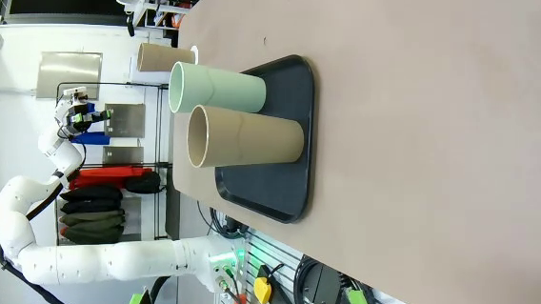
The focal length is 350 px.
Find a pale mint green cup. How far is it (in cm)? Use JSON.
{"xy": [194, 85], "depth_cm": 52.0}
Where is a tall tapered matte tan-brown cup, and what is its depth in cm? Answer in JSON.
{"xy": [224, 137], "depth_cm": 43.4}
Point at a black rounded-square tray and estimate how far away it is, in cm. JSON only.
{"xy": [272, 190], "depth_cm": 58.8}
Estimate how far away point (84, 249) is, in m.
0.886
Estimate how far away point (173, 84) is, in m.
0.584
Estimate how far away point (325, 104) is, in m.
0.458
